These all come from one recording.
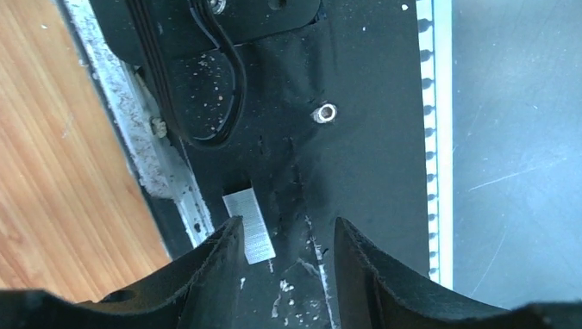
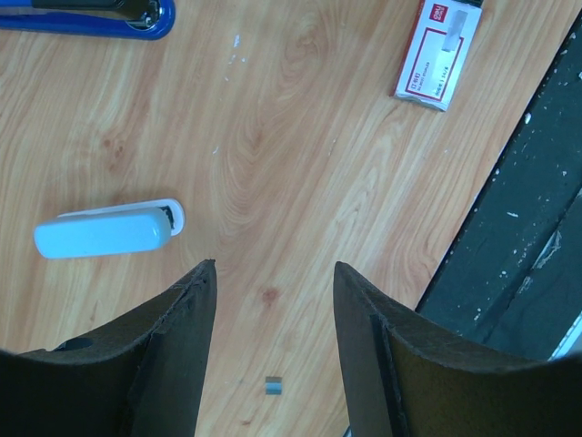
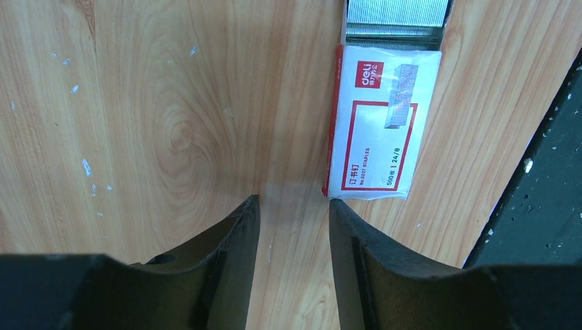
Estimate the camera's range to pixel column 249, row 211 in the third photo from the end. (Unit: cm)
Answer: Approximately 15.3 centimetres
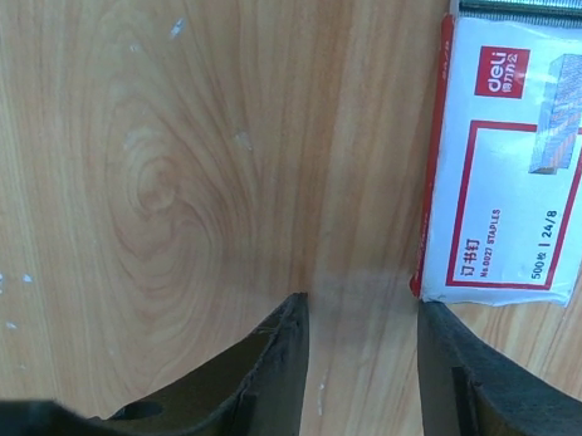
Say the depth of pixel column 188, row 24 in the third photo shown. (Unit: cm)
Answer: Approximately 11.5 centimetres
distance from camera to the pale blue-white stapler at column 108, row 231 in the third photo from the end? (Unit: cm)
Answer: Approximately 26.7 centimetres
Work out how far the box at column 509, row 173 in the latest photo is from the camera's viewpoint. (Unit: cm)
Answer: Approximately 11.6 centimetres
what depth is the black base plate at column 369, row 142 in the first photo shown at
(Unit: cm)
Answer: Approximately 15.1 centimetres
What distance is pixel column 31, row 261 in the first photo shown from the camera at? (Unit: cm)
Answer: Approximately 15.3 centimetres
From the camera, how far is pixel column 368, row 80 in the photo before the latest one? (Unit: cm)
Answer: Approximately 11.5 centimetres
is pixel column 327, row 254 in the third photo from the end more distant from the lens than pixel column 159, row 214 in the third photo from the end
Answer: Yep
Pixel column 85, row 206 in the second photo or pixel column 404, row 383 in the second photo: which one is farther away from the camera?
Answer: Pixel column 85, row 206 in the second photo
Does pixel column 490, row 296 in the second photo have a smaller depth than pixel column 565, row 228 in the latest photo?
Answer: Nope
